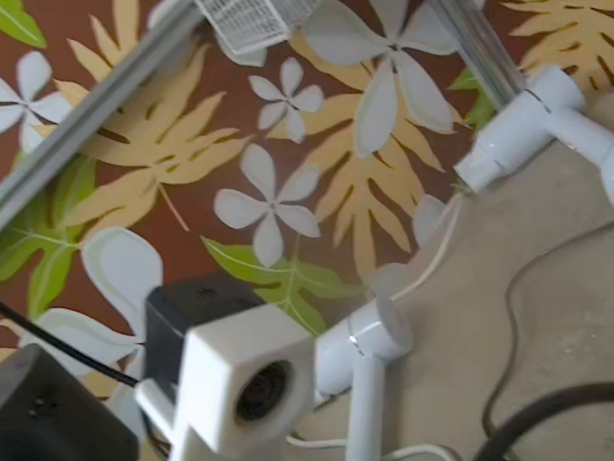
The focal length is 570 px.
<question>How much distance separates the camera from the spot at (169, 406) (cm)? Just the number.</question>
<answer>16.4</answer>
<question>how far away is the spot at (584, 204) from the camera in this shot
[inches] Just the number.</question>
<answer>23.1</answer>
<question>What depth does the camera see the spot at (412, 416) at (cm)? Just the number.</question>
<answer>54.2</answer>
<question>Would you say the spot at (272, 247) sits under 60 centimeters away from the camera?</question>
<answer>no</answer>
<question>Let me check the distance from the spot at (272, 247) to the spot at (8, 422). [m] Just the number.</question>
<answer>0.571</answer>
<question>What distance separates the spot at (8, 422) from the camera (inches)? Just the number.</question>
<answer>7.6</answer>
